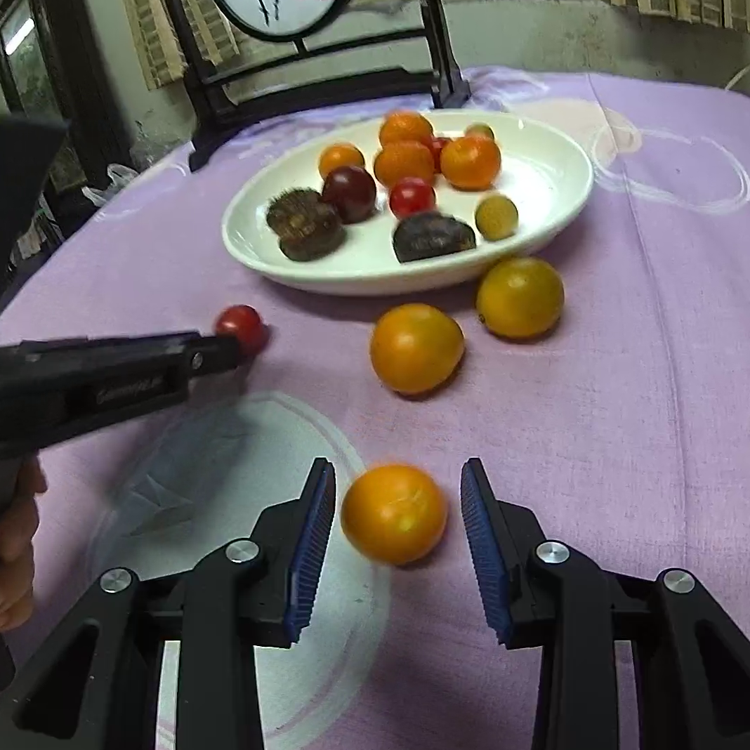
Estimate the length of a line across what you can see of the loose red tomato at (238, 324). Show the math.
True size ~ 3.1 cm
Edges: (222, 311), (266, 346)
Size in the image = sqrt((266 - 222)**2 + (346 - 311)**2) = 56 px
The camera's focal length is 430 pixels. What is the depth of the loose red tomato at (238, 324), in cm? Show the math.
Depth = focal length * true size / size in the image = 430 * 3.1 / 56 = 23.8 cm
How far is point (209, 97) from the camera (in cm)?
49.0
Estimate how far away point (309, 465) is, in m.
0.177
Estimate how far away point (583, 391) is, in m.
0.174
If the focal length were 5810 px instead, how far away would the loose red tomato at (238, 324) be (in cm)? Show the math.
Depth = focal length * true size / size in the image = 5810 * 3.1 / 56 = 321.6 cm
